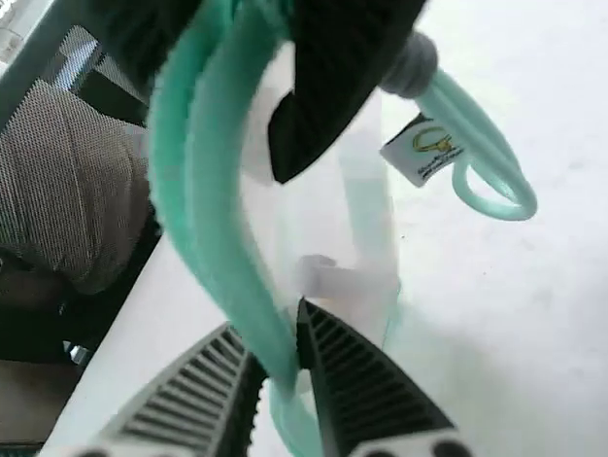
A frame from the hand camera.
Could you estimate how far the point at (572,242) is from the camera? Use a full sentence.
From the lens, the point at (572,242) is about 23.1 cm away.

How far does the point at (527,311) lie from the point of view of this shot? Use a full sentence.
By my estimate, the point at (527,311) is 23.0 cm from the camera.

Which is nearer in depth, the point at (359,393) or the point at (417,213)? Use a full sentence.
When the point at (359,393) and the point at (417,213) are compared by distance to the camera, the closer is the point at (359,393).

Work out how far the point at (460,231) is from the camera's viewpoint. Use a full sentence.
The camera sees the point at (460,231) at a depth of 27.0 cm.

